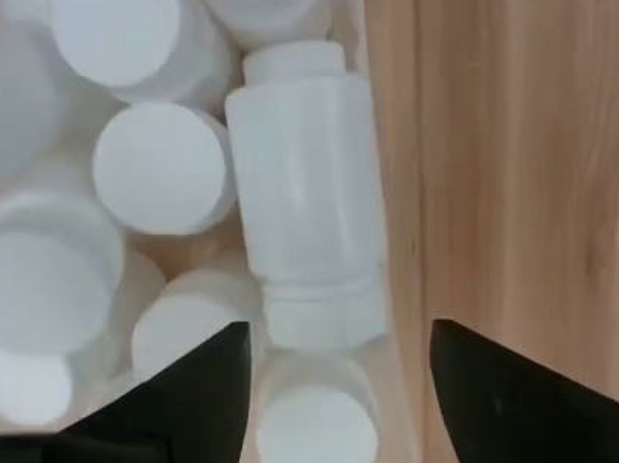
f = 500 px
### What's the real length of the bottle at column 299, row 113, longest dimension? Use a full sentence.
From one end to the other, the bottle at column 299, row 113 is roughly 3.6 inches.

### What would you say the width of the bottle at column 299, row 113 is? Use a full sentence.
The width of the bottle at column 299, row 113 is 1.5 inches.

